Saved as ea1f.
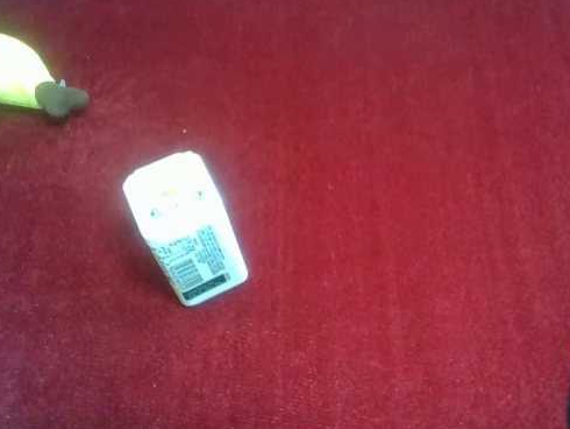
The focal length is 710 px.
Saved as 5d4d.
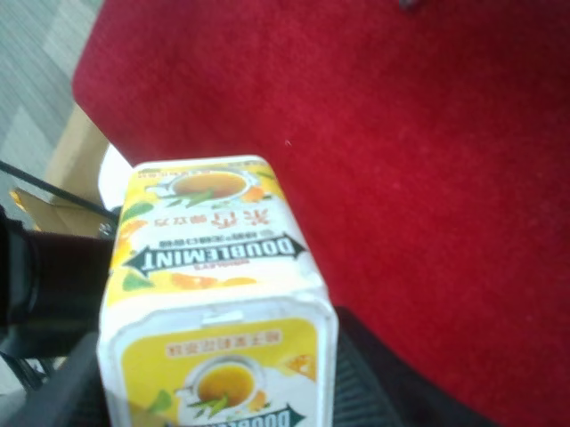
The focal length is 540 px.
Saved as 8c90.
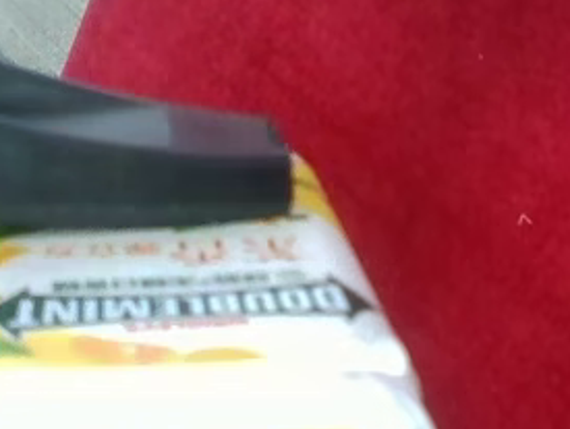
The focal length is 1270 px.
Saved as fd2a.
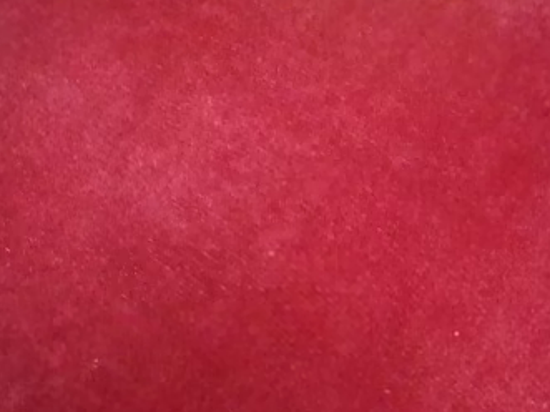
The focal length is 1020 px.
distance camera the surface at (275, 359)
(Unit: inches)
14.8

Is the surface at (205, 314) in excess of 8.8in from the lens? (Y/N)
Y

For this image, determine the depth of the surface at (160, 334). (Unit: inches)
15.2

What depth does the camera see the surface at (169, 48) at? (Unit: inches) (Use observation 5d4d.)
20.9

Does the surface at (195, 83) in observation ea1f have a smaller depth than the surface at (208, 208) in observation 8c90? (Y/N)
N

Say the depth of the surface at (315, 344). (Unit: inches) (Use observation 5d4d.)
3.9

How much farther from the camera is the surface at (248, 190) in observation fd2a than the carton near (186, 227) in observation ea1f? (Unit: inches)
2.7

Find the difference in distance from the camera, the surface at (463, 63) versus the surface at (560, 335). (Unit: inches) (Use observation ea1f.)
4.6

